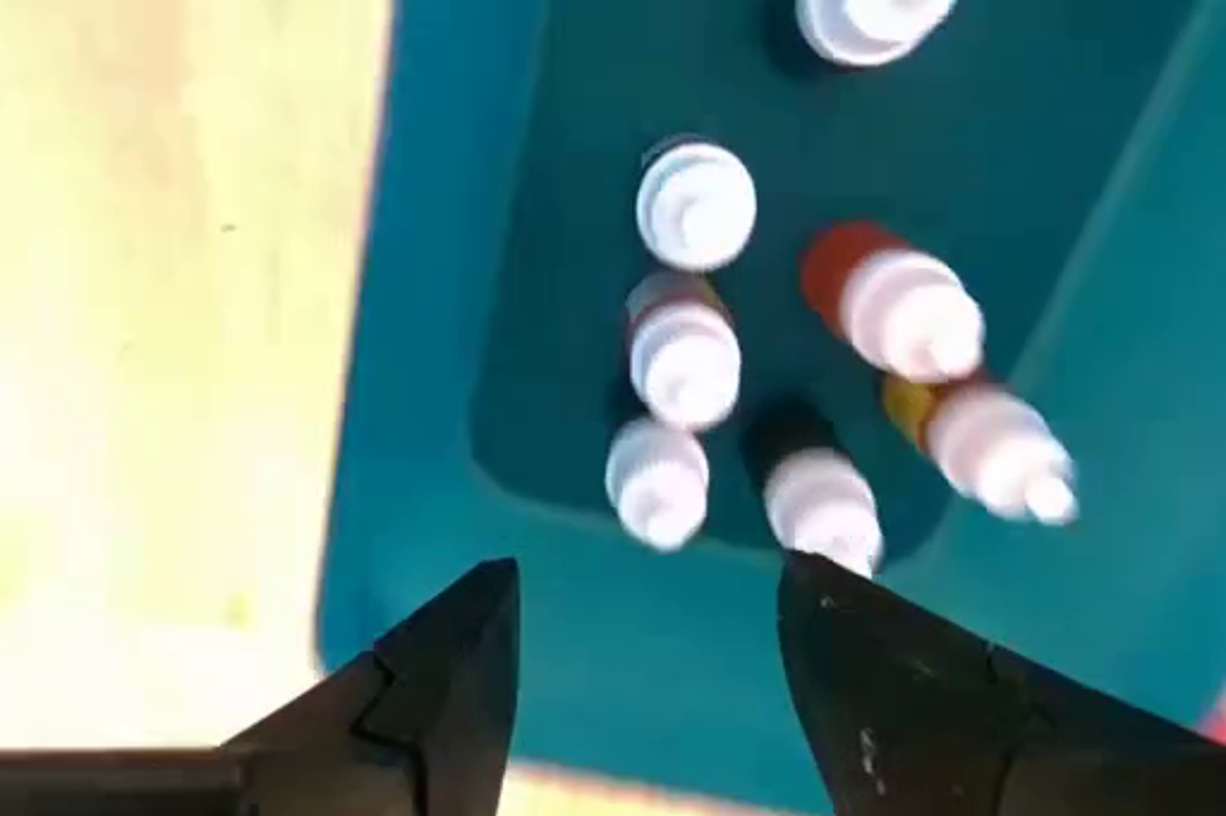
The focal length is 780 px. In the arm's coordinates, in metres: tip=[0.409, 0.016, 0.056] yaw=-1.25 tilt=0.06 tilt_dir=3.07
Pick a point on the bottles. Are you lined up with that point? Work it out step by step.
Bottles: pixel (690, 360)
Going straight down, the gripper lands at: (631, 456)
Error right in the image ~ 0.009 m
Error up in the image ~ 0.023 m
Image right, in the arm's axes = (cos(yaw), sin(yaw)) = (cos(-1.25), sin(-1.25)) = (0.315, -0.949)
Image up, in the arm's axes = (-sin(yaw), cos(yaw)) = (0.949, 0.315)
Move = error right * image right + error up * image up = 0.009 * (0.315, -0.949) + 0.023 * (0.949, 0.315) = (0.025, -0.001) m
Goal = tip + move = (0.409, 0.016) + (0.025, -0.001) = (0.434, 0.015) m
Length of the move = sqrt(0.025**2 + (-0.001)**2) = 0.025 m
Lined up (within 0.02 m)? 0.025 >= 0.02, so no
